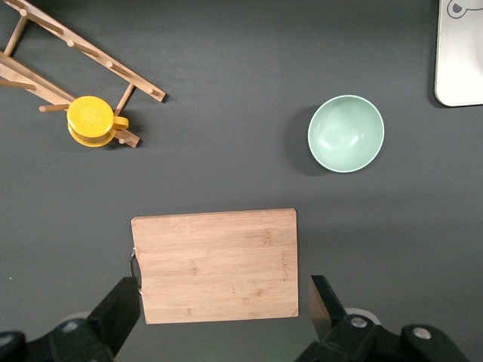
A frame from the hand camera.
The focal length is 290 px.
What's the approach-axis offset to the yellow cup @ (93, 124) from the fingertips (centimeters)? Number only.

30.5

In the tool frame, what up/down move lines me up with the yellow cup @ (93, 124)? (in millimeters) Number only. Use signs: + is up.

131

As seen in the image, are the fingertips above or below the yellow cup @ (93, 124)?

below

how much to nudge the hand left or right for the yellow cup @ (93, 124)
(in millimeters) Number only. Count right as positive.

-227

